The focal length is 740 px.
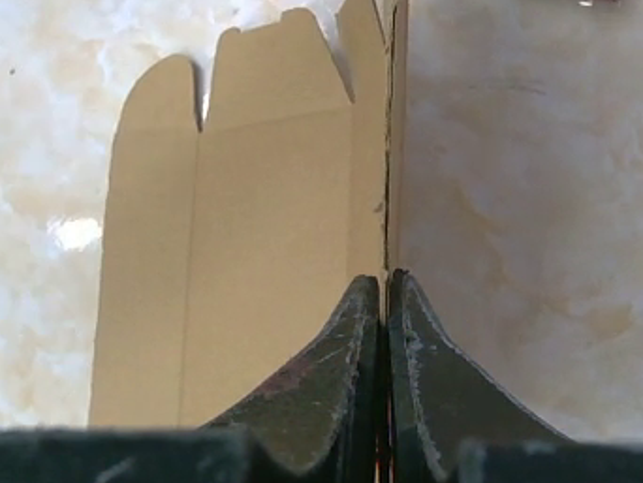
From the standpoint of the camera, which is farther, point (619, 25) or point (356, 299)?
point (619, 25)

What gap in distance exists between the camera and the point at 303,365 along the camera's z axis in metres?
0.099

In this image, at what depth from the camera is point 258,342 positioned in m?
0.345

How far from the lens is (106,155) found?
388 millimetres

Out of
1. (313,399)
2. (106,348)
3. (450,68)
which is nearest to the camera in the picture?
(313,399)

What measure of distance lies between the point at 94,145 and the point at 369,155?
14.9 cm

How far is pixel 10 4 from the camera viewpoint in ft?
1.352

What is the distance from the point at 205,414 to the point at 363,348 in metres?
0.262

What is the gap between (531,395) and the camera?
1.046ft

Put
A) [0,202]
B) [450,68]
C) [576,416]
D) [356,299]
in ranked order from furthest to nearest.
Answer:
[0,202] → [450,68] → [576,416] → [356,299]

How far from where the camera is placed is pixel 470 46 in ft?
1.102

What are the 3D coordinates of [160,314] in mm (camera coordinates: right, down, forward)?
(-76, 35, 368)

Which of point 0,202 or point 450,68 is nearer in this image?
point 450,68

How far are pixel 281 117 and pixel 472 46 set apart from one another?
0.319ft

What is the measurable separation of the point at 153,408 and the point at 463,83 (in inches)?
8.33

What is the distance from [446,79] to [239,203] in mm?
114

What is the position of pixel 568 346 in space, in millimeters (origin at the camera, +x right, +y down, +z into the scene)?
(108, 46, 315)

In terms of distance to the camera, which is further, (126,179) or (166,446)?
(126,179)

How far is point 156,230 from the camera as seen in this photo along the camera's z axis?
373mm

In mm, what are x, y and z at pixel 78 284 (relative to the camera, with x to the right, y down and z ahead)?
(-121, 21, 388)

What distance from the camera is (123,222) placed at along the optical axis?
1.250ft

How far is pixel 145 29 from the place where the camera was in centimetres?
38.7

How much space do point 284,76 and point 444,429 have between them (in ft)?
0.982
